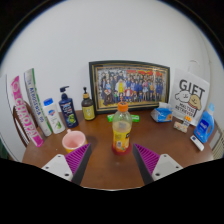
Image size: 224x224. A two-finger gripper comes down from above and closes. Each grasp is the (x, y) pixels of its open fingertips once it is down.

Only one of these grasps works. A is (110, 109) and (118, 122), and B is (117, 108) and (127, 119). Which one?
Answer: B

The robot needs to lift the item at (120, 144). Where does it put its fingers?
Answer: [[108, 113], [135, 115]]

